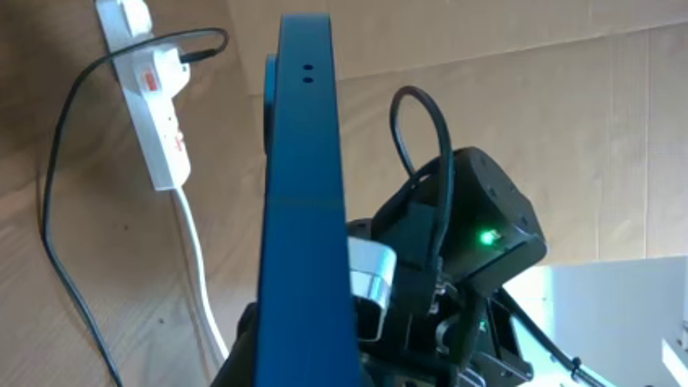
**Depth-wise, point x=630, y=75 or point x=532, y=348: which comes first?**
point x=532, y=348

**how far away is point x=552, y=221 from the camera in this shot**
997 millimeters

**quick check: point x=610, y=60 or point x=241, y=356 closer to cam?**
point x=241, y=356

